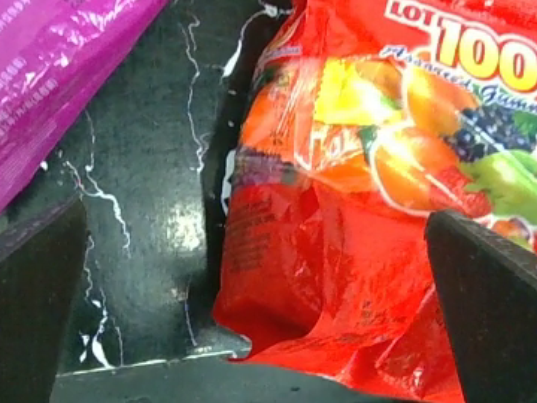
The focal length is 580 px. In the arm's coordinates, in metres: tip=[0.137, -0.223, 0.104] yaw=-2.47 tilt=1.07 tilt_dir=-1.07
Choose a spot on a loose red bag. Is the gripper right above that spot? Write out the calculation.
Loose red bag: at (406, 188)
Where the gripper would land: (190, 233)
Offset right in the picture ≈ 0.069 m
Offset up in the picture ≈ 0.016 m
Picture right, in the arm's axes = (cos(yaw), sin(yaw)) = (cos(-2.47), sin(-2.47)) = (-0.783, -0.622)
Picture up, in the arm's axes = (-sin(yaw), cos(yaw)) = (0.622, -0.783)
Move = offset right × picture right + offset up × picture up = 0.069 × (-0.783, -0.622) + 0.016 × (0.622, -0.783) = (-0.044, -0.055) m
Target = tip + move = (0.137, -0.223) + (-0.044, -0.055) = (0.093, -0.278) m
Distance to move = √((-0.044)² + (-0.055)²) = 0.070 m
Lined up (within 0.02 m)? 0.070 ≥ 0.02, so no
